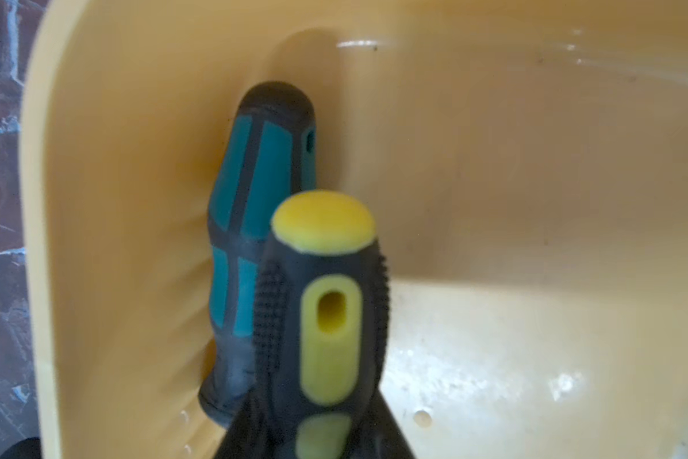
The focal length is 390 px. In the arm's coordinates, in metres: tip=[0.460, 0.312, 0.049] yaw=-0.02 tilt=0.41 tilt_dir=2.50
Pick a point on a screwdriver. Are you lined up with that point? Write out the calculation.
Screwdriver: pixel (267, 168)
Spot straight below the gripper: (311, 401)
Error right in the picture: about -0.015 m
Error up in the picture: about 0.052 m
Picture right, in the arm's axes = (cos(yaw), sin(yaw)) = (cos(-0.02), sin(-0.02)) = (1.000, -0.020)
Picture up, in the arm's axes = (-sin(yaw), cos(yaw)) = (0.020, 1.000)
Move = error right * picture right + error up * picture up = -0.015 * (1.000, -0.020) + 0.052 * (0.020, 1.000) = (-0.014, 0.052) m
Goal = tip + move = (0.460, 0.312) + (-0.014, 0.052) = (0.446, 0.364) m
Length of the move = sqrt((-0.014)^2 + 0.052^2) = 0.054 m
Lined up (within 0.02 m)? 0.054 >= 0.02, so no
